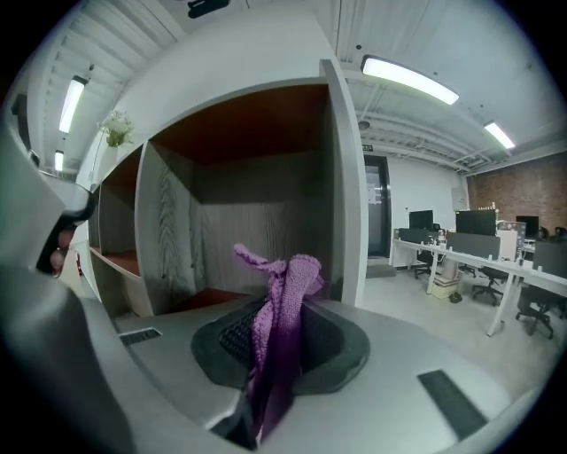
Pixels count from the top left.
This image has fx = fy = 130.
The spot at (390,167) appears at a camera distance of 241.6 cm.
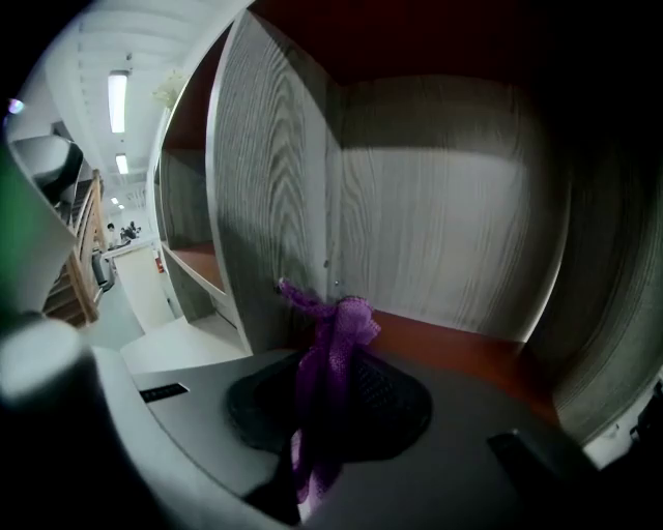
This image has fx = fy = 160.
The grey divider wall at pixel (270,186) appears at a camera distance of 8.8 cm.
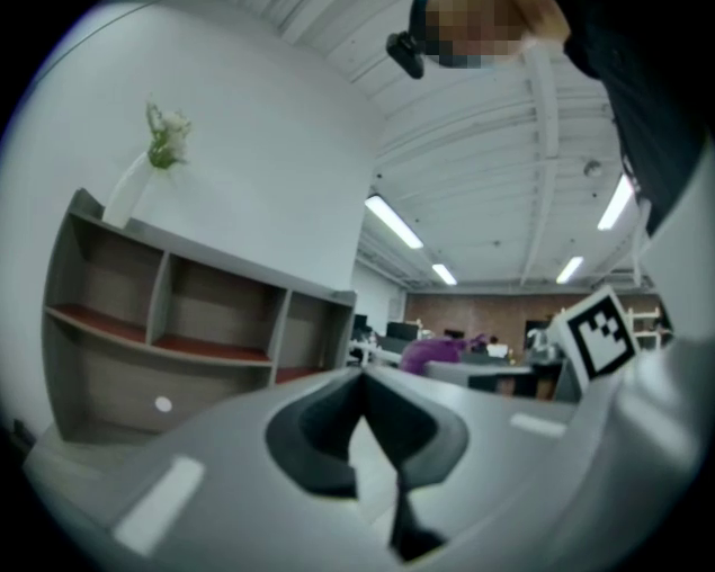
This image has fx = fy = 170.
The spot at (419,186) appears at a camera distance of 177.8 cm.
